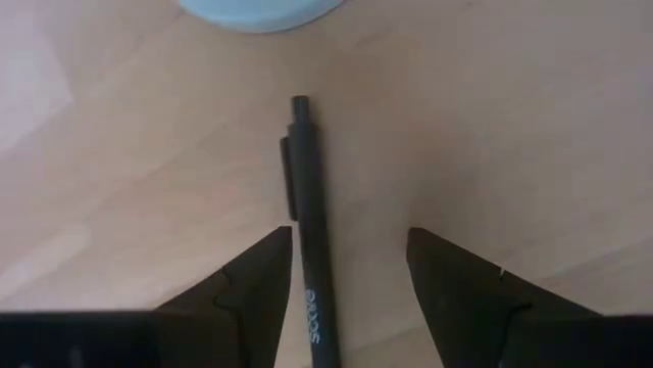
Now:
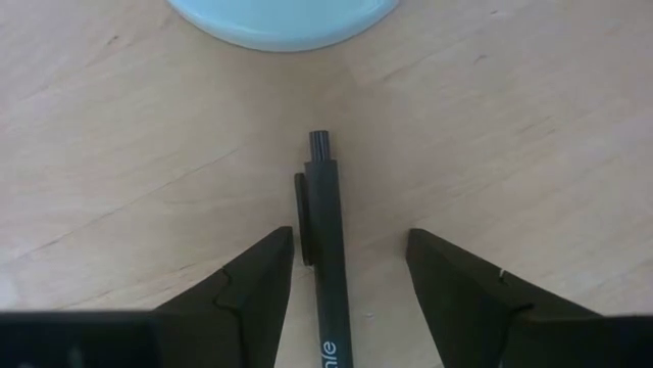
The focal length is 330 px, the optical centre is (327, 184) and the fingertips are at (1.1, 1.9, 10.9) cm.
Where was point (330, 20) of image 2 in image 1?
out of view
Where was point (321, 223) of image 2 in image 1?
[304, 183]
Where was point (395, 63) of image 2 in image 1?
[377, 25]
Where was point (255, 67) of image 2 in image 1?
[251, 47]
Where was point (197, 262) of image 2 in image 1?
[214, 224]
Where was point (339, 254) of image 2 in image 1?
[321, 210]
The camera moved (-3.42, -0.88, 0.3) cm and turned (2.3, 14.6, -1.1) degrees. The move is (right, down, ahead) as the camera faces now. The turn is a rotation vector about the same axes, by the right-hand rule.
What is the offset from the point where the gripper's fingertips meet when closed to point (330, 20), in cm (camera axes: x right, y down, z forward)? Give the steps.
Match in image 1: out of view, so can't triangulate
Estimated depth ≈ 10.1 cm
Right of the camera = (x - centre x) · depth / focal length = (330 - 327) · 10.1 / 330 = 0.1 cm
Down from the camera = (y - centre y) · depth / focal length = (20 - 184) · 10.1 / 330 = -5.0 cm
From the fingertips = (right, down, depth) - fingertips = (0.1, -5.0, 10.1) - (1.1, 1.9, 10.9) = (-1.0, -6.9, -0.8) cm
Between the fingers? no
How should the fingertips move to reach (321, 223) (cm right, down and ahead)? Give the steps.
Match in image 1: (304, 183)
Lens distortion: small
Without the rotation = (304, 183) rotated by (-2.3, -14.6, 1.1) degrees = (216, 195)
Parallax in x = 216 - 321 = -105 px
Pixels from centre = 216 - 327 = -111 px
Depth = (focal length · move right - pixels from centre · move ahead) / parallax = (330 · (-3.42) - (-111) · 0.3) / (-105) = (-1128.6 - (-33.3)) / (-105) = -1095.3 / (-105) = 10.4 cm
Right of the camera = (x - centre x) · depth / focal length = (321 - 327) · 10.4 / 330 = -0.2 cm
Down from the camera = (y - centre y) · depth / focal length = (223 - 184) · 10.4 / 330 = 1.2 cm
From the fingertips = (right, down, depth) - fingertips = (-0.2, 1.2, 10.4) - (1.1, 1.9, 10.9) = (-1.3, -0.7, -0.5) cm
Between the fingers? yes
